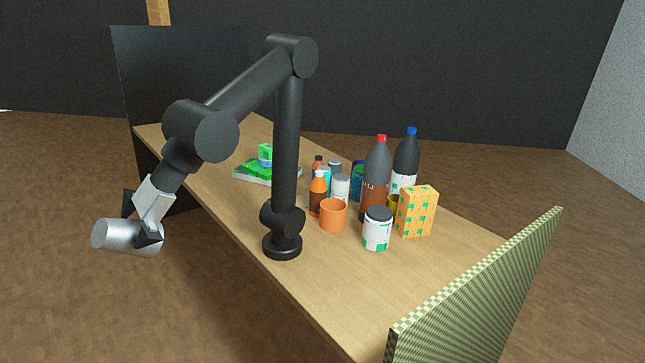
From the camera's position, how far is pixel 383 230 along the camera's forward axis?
103.9cm

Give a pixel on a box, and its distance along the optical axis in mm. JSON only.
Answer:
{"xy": [415, 211], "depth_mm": 1110}

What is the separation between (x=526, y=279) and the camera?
1083 mm

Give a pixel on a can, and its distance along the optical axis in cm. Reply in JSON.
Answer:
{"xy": [340, 186], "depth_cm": 124.0}

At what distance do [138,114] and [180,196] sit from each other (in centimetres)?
58.7

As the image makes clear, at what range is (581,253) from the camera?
219.2 centimetres

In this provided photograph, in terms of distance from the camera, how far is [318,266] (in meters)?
1.005

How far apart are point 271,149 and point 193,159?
0.824 metres

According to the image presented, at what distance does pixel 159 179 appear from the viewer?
2.014 ft

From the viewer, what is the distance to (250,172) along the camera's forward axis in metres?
1.443

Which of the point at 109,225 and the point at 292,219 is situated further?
the point at 292,219

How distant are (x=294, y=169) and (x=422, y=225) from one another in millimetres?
487

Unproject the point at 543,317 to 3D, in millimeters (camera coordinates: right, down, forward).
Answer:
(1069, 661, 1709)

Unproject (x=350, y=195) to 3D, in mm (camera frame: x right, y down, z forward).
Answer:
(110, 54, 1359)

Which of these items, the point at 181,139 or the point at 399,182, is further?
the point at 399,182

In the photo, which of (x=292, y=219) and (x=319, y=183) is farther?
(x=319, y=183)

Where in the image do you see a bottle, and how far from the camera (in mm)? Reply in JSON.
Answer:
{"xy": [405, 163], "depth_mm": 1201}

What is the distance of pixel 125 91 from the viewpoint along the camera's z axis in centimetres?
186.5

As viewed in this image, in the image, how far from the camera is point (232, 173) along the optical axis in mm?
1462

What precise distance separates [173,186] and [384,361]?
49.7 centimetres
